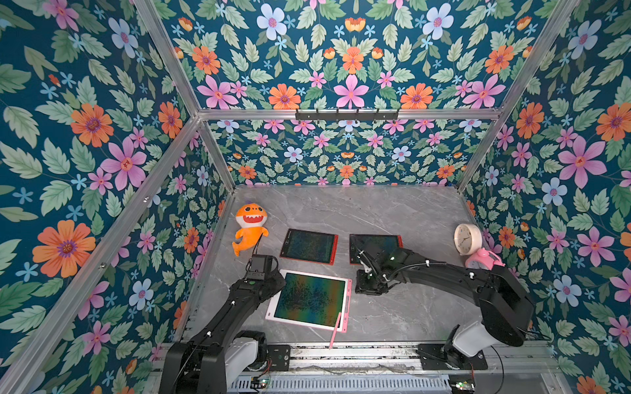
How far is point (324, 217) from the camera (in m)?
1.108
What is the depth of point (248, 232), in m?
0.996
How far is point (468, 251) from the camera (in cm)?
92.2
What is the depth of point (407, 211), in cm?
113.3
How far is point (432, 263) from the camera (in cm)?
55.0
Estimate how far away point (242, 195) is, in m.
1.212
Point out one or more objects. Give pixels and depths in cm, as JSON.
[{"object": "aluminium front rail", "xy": [305, 357], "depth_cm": 76.6}]
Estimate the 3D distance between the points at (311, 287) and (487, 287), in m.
0.591
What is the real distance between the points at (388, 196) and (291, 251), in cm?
54.5
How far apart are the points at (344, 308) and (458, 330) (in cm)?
35.8
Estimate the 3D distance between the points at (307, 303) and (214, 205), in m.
0.646
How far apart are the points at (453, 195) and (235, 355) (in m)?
1.117
